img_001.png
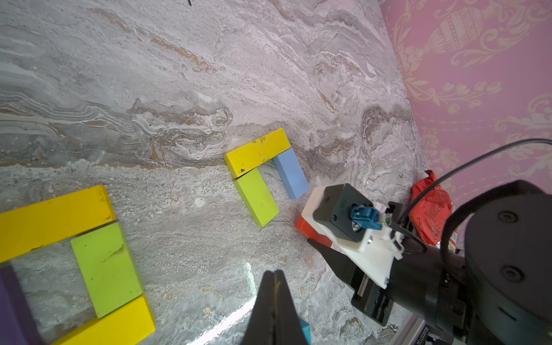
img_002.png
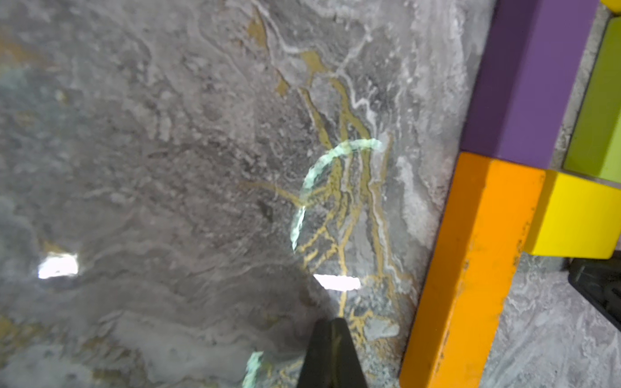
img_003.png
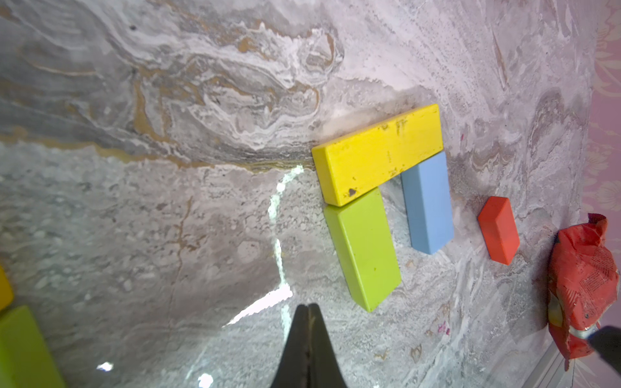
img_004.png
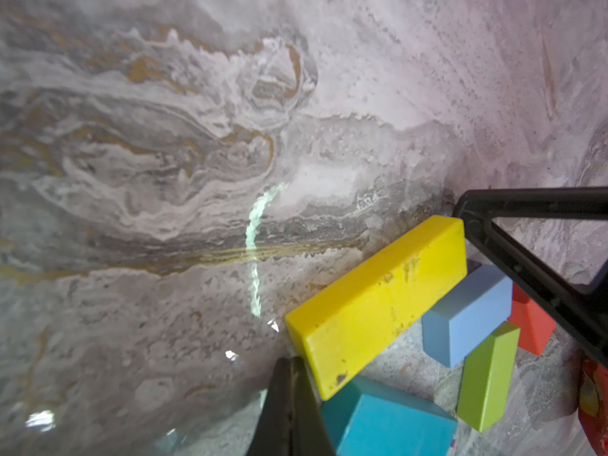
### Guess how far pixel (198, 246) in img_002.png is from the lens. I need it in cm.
From the lens, pixel (198, 246) in img_002.png is about 8.0 cm away.

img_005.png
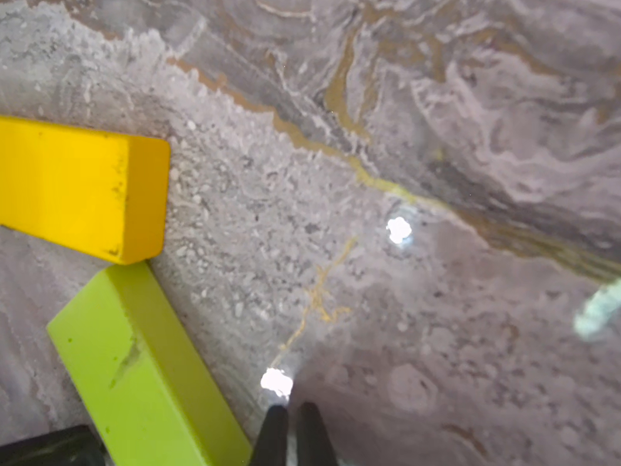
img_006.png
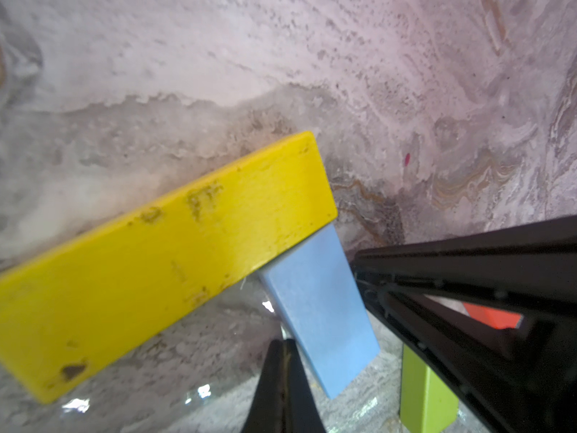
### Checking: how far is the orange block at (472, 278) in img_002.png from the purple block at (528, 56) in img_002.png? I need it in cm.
The distance separating the orange block at (472, 278) in img_002.png and the purple block at (528, 56) in img_002.png is roughly 6.7 cm.

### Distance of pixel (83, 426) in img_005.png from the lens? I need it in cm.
The camera's distance to pixel (83, 426) in img_005.png comes out to 12.3 cm.

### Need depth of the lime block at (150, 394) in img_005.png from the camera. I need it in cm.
From the lens, the lime block at (150, 394) in img_005.png is about 9.9 cm away.

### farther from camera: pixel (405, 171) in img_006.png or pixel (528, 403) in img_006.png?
As for pixel (405, 171) in img_006.png and pixel (528, 403) in img_006.png, the farther away is pixel (405, 171) in img_006.png.

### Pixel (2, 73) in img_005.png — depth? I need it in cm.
The camera sees pixel (2, 73) in img_005.png at a depth of 12.3 cm.

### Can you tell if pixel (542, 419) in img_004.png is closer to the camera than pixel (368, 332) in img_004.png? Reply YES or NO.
NO

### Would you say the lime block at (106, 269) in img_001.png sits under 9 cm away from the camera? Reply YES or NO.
NO

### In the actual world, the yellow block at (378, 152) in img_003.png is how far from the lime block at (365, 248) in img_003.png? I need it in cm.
A string stretched from the yellow block at (378, 152) in img_003.png to the lime block at (365, 248) in img_003.png would measure 4.8 cm.

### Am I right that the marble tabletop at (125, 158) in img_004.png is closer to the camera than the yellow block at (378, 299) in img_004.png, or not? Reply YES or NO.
YES

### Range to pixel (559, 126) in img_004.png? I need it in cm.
From where the picture was taken, pixel (559, 126) in img_004.png is about 19.3 cm away.

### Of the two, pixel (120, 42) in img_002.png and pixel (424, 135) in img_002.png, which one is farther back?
Between pixel (120, 42) in img_002.png and pixel (424, 135) in img_002.png, the greater distance from the camera belongs to pixel (424, 135) in img_002.png.

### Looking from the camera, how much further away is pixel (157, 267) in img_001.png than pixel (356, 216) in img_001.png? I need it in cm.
The depth gap between pixel (356, 216) in img_001.png and the farther pixel (157, 267) in img_001.png is 4.0 cm.

